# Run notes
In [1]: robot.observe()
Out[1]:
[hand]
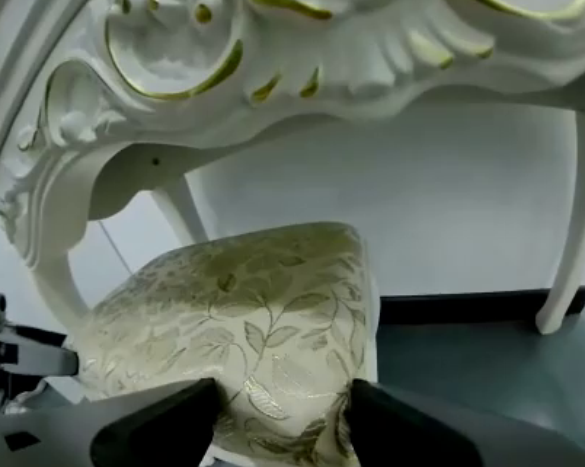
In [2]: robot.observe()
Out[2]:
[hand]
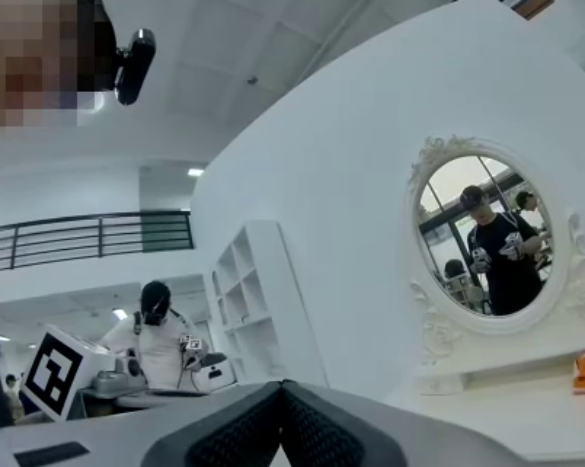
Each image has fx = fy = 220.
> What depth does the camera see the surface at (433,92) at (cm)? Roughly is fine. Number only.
73
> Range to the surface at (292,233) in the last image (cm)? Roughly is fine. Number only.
146
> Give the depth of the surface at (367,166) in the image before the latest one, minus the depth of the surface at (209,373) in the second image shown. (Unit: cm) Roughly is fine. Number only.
-163
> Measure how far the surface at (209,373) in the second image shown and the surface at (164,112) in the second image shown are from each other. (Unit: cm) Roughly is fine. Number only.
503
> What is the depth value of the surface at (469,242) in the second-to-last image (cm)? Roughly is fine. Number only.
42
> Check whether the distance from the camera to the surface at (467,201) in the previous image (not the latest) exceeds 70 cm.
No.
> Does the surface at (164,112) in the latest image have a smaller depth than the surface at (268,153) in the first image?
No.
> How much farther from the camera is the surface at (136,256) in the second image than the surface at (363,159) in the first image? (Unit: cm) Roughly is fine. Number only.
252
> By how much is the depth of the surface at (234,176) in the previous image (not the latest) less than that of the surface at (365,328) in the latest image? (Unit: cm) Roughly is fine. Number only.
44
